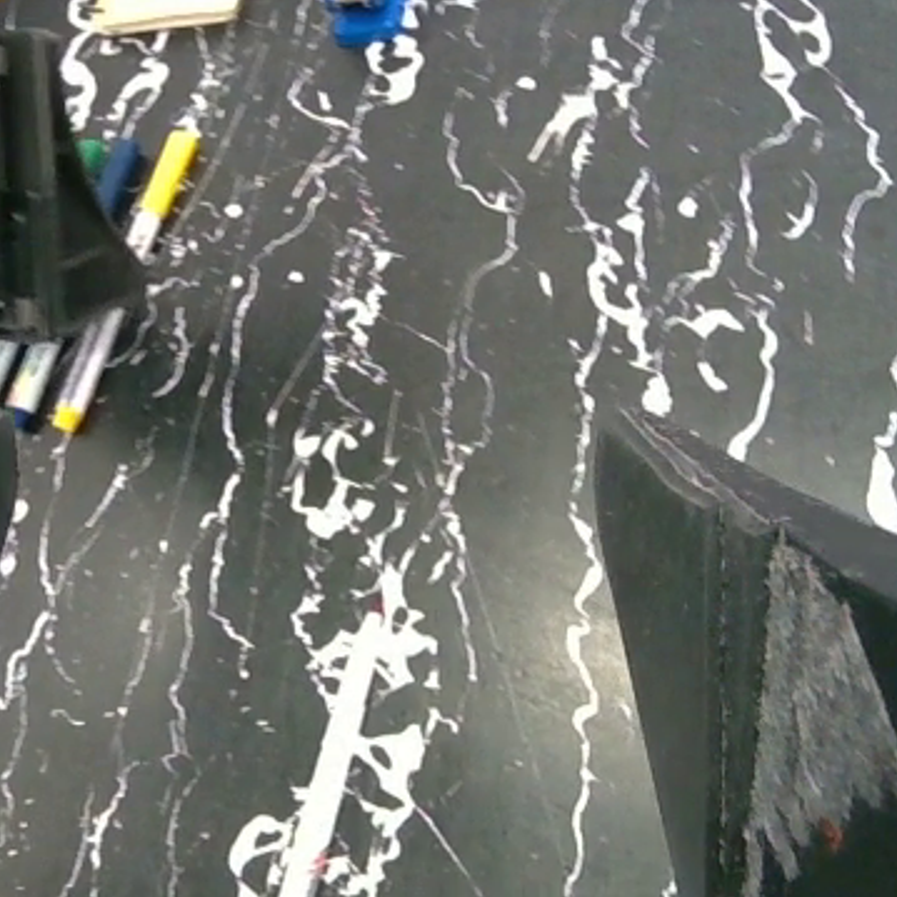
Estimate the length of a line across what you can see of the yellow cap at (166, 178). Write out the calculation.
Physical size ≈ 4.1 cm
Opposite edges: (152, 210), (188, 130)
Size in pixels = √((188 - 152)² + (210 - 130)²) = 88 px
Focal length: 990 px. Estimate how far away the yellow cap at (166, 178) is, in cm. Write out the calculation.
Distance = focal length × physical size / size in pixels = 990 × 4.1 / 88 = 46.1 cm
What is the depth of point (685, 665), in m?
0.11
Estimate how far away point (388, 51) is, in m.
0.44
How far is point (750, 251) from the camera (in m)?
0.35
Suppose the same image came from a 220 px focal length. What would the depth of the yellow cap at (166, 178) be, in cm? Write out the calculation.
Distance = focal length × physical size / size in pixels = 220 × 4.1 / 88 = 10.2 cm
